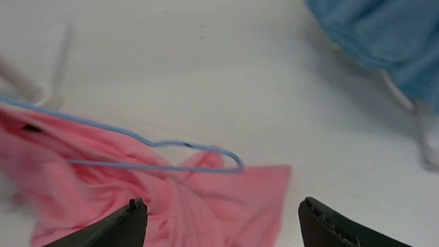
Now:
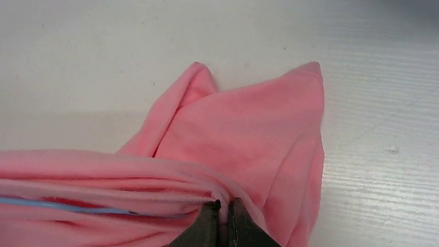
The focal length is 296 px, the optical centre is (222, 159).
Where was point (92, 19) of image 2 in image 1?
[169, 81]
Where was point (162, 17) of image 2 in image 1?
[218, 90]
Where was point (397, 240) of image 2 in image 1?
out of view
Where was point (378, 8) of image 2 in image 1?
[356, 112]
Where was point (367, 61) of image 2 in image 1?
[346, 141]
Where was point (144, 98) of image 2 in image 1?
[195, 138]
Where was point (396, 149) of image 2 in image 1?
[357, 197]
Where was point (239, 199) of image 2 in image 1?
moved
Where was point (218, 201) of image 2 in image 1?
on the gripper
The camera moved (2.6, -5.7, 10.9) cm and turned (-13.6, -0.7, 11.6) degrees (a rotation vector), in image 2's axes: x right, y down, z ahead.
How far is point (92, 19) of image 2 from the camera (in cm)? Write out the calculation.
In image 1: (169, 81)
Lens distortion: small
Corrected for the turn = (169, 81) rotated by (13.6, 0.7, -11.6) degrees = (145, 14)
Disparity in x = 145 − 92 = 53 px
Pixels from centre = 145 − 222 = -77 px
Depth = (focal length × move right − pixels from centre × move ahead) ÷ disparity = (296 × 2.6 − (-77) × 10.9) ÷ 53 = (769.6 − (-839.3)) ÷ 53 = 1608.9 ÷ 53 = 30.4 cm
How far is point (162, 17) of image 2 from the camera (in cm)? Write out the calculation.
In image 1: (218, 90)
Lens distortion: small
Corrected for the turn = (218, 90) rotated by (13.6, 0.7, -11.6) degrees = (199, 13)
Disparity in x = 199 − 162 = 37 px
Pixels from centre = 199 − 222 = -23 px
Depth = (focal length × move right − pixels from centre × move ahead) ÷ disparity = (296 × 2.6 − (-23) × 10.9) ÷ 37 = (769.6 − (-250.7)) ÷ 37 = 1020.3 ÷ 37 = 27.6 cm
